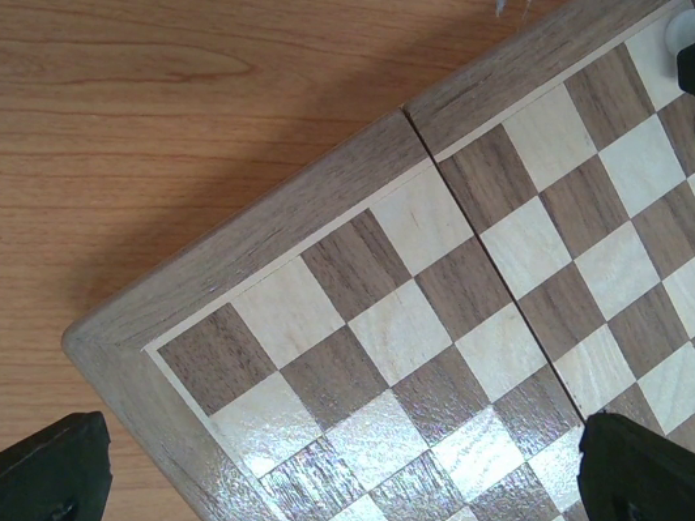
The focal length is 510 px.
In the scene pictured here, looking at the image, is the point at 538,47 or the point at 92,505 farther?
the point at 538,47

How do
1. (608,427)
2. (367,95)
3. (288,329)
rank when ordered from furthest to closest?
(367,95) > (288,329) > (608,427)

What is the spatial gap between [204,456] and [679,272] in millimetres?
202

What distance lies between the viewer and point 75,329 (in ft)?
0.555

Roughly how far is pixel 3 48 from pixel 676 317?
0.916 ft

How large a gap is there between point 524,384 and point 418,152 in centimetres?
10.0

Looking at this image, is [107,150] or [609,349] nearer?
[107,150]

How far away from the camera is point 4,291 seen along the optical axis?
0.610 ft

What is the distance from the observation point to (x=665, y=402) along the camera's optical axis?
0.217 meters

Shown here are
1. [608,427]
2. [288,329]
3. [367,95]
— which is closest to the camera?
[608,427]

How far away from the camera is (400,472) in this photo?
19.7cm

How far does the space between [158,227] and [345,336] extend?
8.2cm

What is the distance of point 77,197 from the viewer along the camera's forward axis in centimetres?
18.7

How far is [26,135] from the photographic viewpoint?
181mm

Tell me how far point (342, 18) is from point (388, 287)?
10.6 centimetres

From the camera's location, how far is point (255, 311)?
0.179 metres

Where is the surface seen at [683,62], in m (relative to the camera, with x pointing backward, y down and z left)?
(-0.187, -0.073, -0.123)

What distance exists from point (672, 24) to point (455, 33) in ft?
0.268

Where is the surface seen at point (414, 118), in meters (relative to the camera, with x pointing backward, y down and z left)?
(-0.182, -0.050, -0.024)

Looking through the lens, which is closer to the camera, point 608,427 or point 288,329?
point 608,427

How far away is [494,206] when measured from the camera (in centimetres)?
19.1

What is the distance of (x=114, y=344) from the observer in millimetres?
172

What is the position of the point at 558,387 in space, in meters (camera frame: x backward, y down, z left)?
(-0.206, 0.051, -0.085)
